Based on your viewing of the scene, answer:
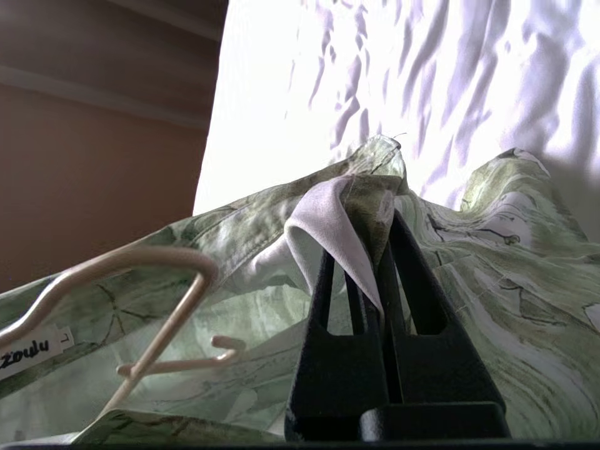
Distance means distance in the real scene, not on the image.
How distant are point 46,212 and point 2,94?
0.369 meters

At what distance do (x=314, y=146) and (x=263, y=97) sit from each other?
0.175 meters

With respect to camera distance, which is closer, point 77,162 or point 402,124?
point 402,124

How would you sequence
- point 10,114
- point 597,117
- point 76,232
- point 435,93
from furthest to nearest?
point 76,232
point 10,114
point 435,93
point 597,117

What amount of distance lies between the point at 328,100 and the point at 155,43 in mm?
1194

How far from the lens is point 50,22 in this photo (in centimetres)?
127.1

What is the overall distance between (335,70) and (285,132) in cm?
12.5

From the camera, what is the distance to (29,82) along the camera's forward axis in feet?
4.153

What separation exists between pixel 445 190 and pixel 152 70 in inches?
55.38

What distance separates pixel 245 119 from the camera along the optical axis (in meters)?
0.720

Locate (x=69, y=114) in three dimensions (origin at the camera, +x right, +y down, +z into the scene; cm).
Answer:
(-74.3, -35.8, 135.5)

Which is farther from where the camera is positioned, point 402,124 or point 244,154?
point 244,154

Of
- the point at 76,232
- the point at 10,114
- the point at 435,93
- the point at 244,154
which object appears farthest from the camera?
the point at 76,232

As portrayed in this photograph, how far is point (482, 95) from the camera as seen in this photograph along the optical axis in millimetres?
373

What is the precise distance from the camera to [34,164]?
131.9 centimetres

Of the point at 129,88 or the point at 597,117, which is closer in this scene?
the point at 597,117

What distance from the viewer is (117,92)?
143.7cm

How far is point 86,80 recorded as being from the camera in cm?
136.7

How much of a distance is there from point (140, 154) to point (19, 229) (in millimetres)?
449

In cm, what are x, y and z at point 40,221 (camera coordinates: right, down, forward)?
(-84.4, -1.1, 137.2)

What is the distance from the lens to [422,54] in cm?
43.0

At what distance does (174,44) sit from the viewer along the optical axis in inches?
60.65

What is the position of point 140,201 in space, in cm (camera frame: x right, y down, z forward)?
(-59.3, -8.8, 154.9)
